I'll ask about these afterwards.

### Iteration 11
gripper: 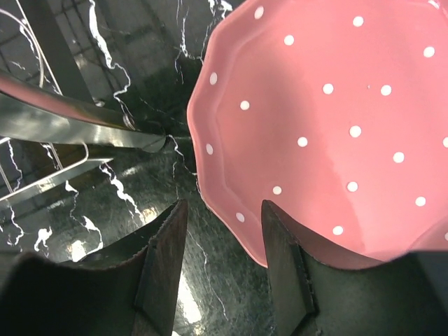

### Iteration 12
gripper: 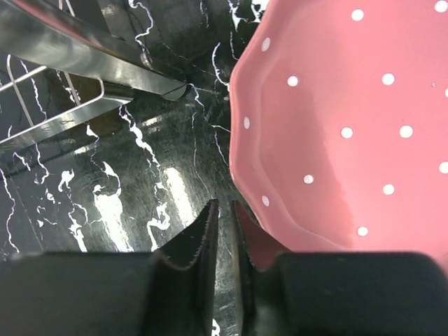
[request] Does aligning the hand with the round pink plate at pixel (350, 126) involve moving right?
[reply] yes

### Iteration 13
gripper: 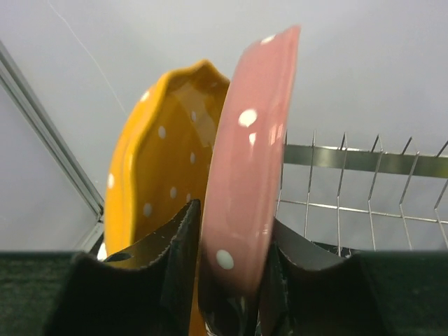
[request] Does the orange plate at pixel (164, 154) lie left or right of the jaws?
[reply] left
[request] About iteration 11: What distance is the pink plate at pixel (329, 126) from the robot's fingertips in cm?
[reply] 8.8
